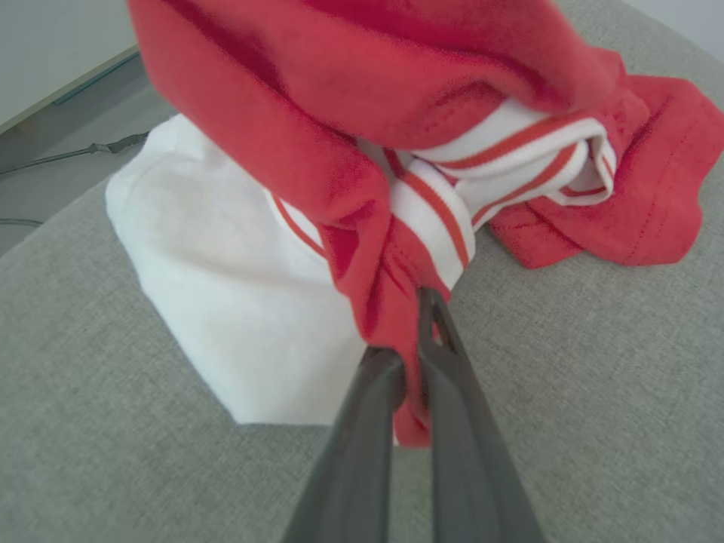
How far away does the garment at column 350, row 113 sit from the point where this was shot? Roughly is fine.
0.07m, roughly.
How far does the camera sit from pixel column 587, row 299? Roughly is fine.
0.12m, roughly.
depth of pixel column 587, row 525
Roughly is fine.
0.10m.
Along the camera's optical axis, how much farther is pixel column 314, row 395 than pixel column 358, row 182? Roughly is fine.
Around 0.03m deeper.
Pixel column 381, row 283 is how far from the camera? Roughly is fine.
The depth is 0.09m.
